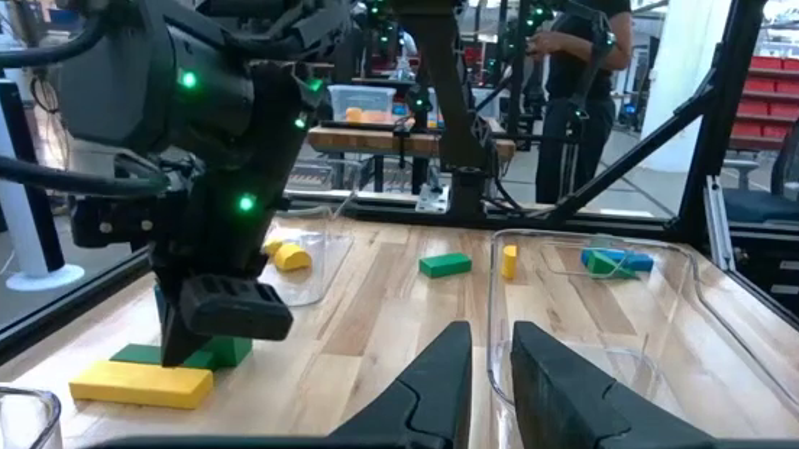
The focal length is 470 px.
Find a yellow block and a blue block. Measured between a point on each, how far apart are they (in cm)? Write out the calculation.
Yellow block: pixel (126, 383), depth ≈ 32.7 cm
Blue block: pixel (639, 264), depth ≈ 62.8 cm
Difference across the image ≈ 48.7 cm
Depth difference = 62.8 - 32.7 = 30.1 cm
Distance = √(difference across the image² + depth difference²) = √(48.7² + 30.1²) = 57.3 cm
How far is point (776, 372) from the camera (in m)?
0.42
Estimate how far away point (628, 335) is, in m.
0.47
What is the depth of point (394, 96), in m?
1.98
